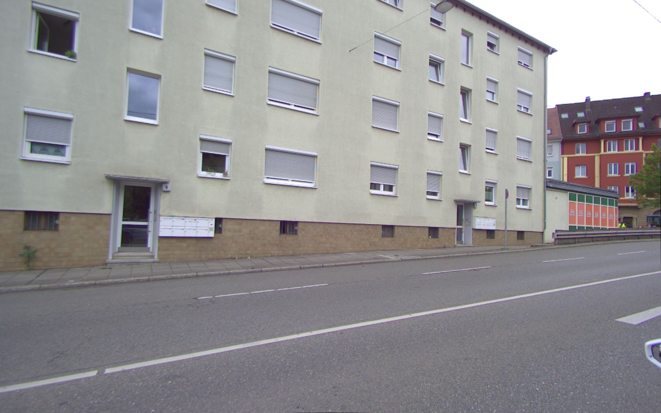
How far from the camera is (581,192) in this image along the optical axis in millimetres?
24766

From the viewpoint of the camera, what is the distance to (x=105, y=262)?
10.1 metres

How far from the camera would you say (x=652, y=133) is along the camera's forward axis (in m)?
49.4

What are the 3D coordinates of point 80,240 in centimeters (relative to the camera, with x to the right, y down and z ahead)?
(-741, 90, 994)

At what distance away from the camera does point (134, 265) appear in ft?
33.1

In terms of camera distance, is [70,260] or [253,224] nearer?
[70,260]

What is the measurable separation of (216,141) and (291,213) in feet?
12.2

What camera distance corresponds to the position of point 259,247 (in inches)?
498

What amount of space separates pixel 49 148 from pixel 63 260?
3144mm

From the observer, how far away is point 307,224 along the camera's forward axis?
44.8 feet

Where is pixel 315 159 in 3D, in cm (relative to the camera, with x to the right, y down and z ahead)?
(-70, -196, 1386)

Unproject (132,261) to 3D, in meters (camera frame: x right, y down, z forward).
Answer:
(-6.22, 1.56, 10.49)

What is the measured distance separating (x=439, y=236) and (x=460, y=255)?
3.49 meters

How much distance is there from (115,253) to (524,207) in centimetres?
2165

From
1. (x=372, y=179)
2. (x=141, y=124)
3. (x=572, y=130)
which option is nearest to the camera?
(x=141, y=124)

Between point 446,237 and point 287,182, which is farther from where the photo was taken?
point 446,237

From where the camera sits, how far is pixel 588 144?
52568mm

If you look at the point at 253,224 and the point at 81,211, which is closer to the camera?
the point at 81,211

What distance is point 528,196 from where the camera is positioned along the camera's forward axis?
2157 cm

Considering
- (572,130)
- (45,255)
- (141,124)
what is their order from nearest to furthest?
(45,255)
(141,124)
(572,130)

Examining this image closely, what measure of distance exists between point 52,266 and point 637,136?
67388 mm

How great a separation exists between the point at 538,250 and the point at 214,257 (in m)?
14.2

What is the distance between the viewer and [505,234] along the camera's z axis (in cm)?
2025
